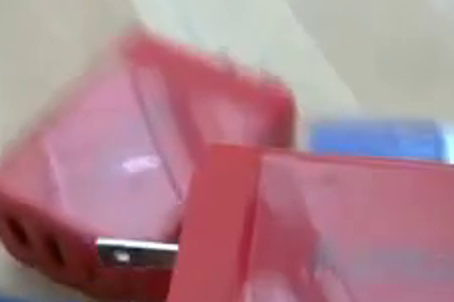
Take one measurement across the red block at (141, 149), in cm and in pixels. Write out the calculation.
True size ≈ 6.2 cm
Opposite edges: (44, 273), (214, 58)
Size in the image = √((214 - 44)² + (273 - 58)²) = 274 px
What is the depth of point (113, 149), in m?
0.134
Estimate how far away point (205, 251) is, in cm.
9.4
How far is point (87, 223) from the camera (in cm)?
12.3
